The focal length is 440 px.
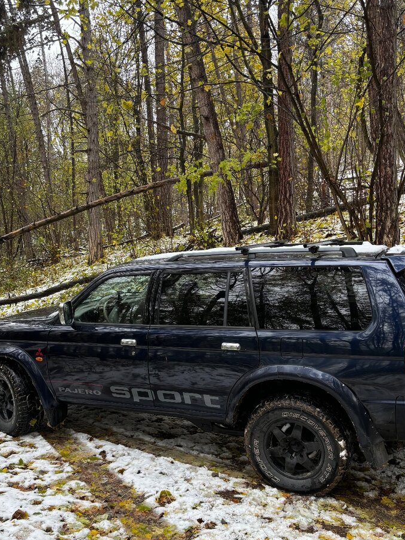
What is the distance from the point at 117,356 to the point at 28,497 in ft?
4.41

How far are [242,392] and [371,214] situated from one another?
4245 mm

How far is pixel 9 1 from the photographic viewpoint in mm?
16204

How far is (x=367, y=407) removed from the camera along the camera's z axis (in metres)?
3.02

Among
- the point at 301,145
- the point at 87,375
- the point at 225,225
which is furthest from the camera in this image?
the point at 301,145

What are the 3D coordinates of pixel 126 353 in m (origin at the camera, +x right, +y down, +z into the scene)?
(-0.69, 0.77, 3.95)

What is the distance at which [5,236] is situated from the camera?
36.1ft

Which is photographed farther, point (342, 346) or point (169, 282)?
point (169, 282)

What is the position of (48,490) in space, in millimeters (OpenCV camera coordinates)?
(-1274, 1824, 3487)

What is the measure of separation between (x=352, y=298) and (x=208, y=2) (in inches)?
244

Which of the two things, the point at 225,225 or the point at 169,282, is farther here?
the point at 225,225

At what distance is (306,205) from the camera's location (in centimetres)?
1434

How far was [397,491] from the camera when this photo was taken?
131 inches

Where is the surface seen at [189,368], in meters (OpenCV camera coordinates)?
(-0.11, 0.84, 3.66)

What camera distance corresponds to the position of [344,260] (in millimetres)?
3325

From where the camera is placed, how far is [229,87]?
46.3 feet

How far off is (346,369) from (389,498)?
1121mm

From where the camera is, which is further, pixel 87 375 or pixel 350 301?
pixel 87 375

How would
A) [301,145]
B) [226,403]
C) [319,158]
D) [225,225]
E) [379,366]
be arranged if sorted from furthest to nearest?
[301,145] > [225,225] > [319,158] > [226,403] > [379,366]

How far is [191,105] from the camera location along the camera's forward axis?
15.2m

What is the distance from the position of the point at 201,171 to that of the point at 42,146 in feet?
42.9

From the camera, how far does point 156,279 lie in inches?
160

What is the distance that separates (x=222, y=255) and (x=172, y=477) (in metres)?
1.99
